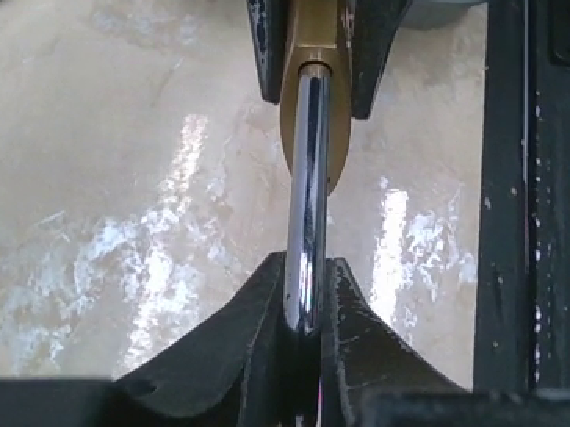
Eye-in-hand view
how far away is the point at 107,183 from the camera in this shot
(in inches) It's 15.8 in away.
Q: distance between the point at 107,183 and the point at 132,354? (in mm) It comes to 108 mm.
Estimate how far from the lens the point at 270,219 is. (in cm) I'd say 40.3 cm.
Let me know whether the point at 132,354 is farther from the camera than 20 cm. yes
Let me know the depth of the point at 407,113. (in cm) Estimated at 43.9 cm.
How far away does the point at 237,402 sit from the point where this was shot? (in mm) It's 81 mm away.
